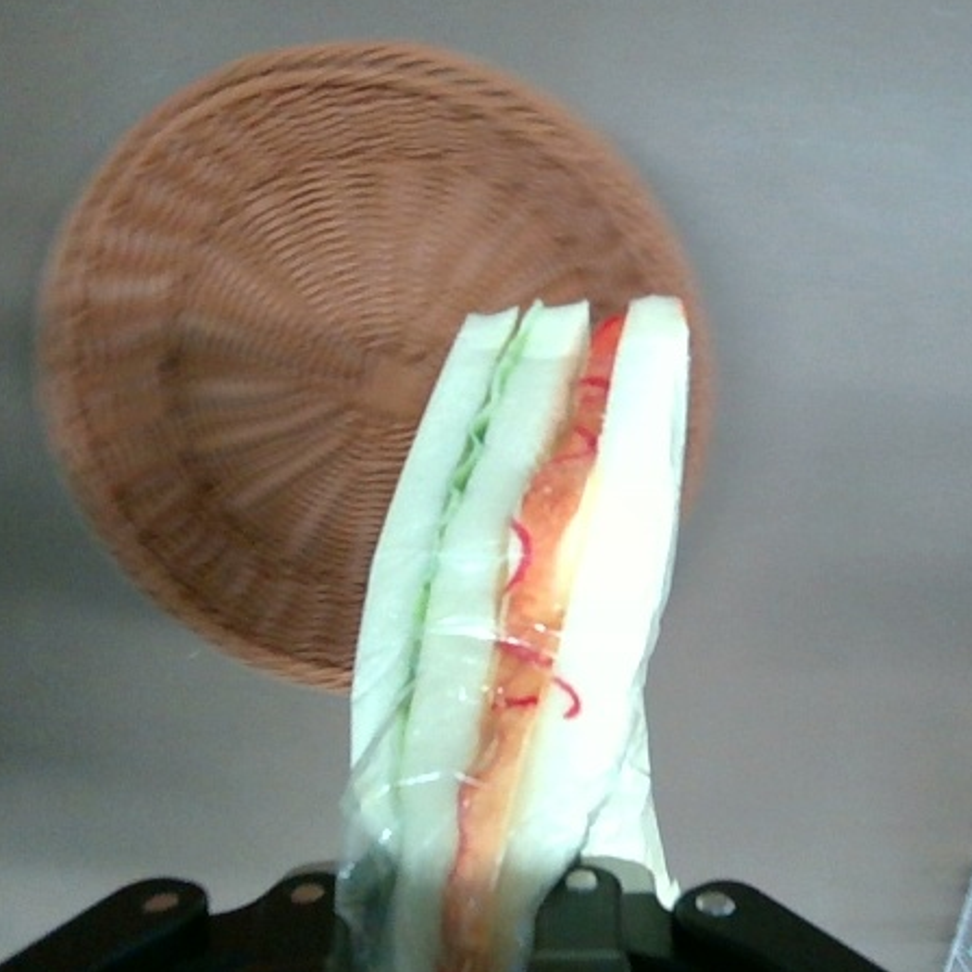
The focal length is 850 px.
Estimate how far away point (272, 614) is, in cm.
41.9
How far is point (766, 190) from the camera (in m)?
0.42
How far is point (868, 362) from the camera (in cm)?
44.5
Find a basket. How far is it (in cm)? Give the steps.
Location: (272, 262)
Endpoints: (76, 493), (640, 181)
Apparent span = sqrt((640 - 76)**2 + (493 - 181)**2) = 645 px
Physical span ~ 28.5 cm
Distance = focal length * physical span / apparent span = 850 * 28.5 / 645 = 37.6 cm
